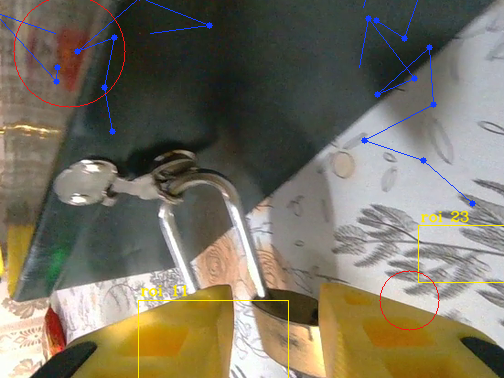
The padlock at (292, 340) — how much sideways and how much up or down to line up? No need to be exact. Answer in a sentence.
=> Depth aside, aligning with the padlock at (292, 340) needs a move of 0.01 m right and 0.03 m down.
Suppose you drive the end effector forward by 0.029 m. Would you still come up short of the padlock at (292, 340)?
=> Nope.
